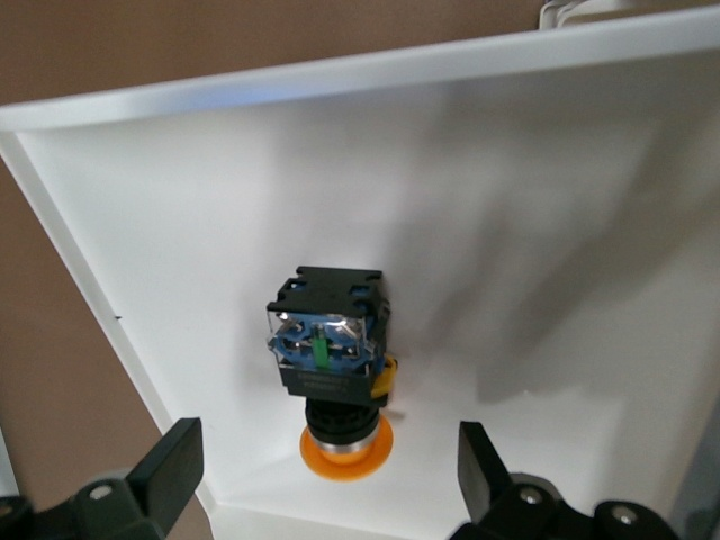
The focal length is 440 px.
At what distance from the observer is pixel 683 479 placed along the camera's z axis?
0.172 m

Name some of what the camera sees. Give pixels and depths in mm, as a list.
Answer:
- button (333,361): 167 mm
- drawer (169,214): 180 mm

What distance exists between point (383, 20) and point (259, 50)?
0.095 metres

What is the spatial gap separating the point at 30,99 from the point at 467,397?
43.8 centimetres

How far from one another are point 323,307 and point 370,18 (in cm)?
23.4

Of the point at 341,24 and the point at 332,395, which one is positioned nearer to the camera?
the point at 332,395

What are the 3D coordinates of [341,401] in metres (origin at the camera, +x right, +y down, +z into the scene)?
(-0.009, 0.053, 0.177)

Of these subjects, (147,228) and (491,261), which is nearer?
(491,261)

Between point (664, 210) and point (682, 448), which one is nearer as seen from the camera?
point (664, 210)

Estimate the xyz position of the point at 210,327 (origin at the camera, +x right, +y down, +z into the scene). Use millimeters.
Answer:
(-73, 27, 209)

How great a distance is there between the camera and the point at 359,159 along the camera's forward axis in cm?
15.2

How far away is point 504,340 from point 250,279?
0.110m

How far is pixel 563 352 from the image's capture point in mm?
170

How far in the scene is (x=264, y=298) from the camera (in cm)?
19.2

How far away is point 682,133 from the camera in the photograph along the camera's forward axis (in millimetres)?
120

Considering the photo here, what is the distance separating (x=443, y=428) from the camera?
0.680 ft

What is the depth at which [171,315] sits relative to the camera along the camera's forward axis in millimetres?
209

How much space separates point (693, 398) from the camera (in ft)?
0.520
